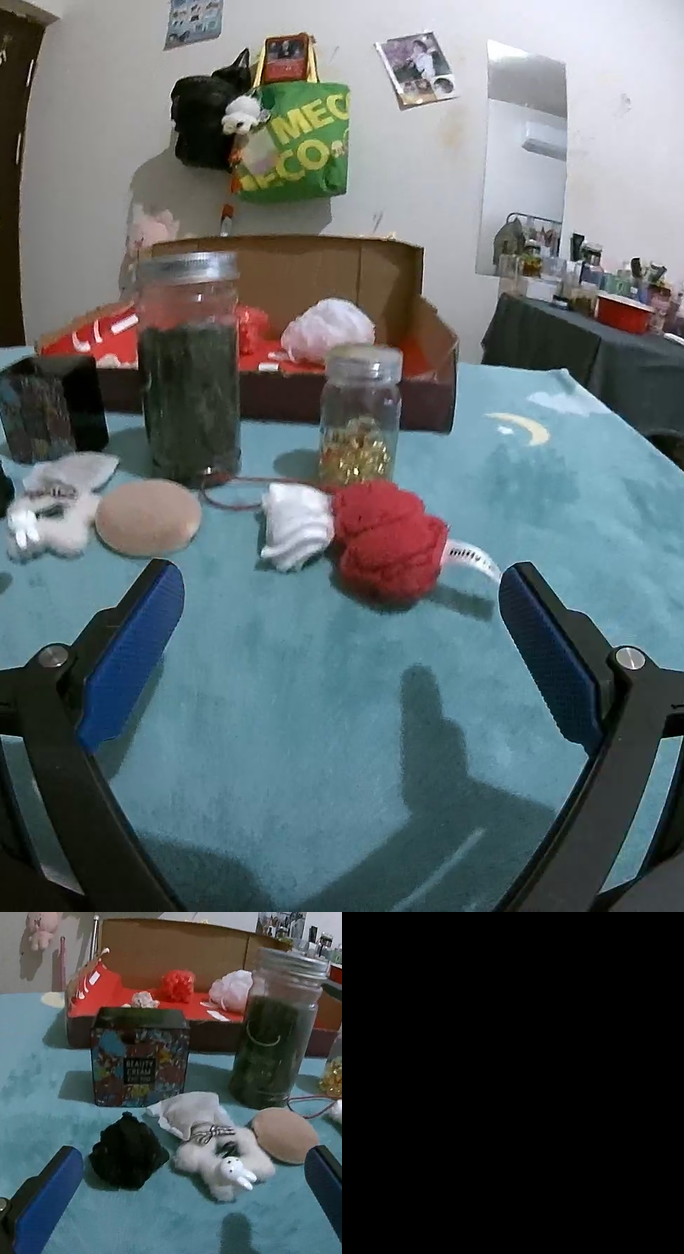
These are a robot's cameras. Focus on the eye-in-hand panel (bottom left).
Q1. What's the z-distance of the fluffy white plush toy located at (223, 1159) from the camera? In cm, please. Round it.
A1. ~14 cm.

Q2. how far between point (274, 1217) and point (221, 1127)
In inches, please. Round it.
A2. ~3 in.

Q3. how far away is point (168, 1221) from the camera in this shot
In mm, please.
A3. ~125 mm.

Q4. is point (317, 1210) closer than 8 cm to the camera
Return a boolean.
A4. False

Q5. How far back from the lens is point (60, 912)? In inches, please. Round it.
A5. ~41 in.

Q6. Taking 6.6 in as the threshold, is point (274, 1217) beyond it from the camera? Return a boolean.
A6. False

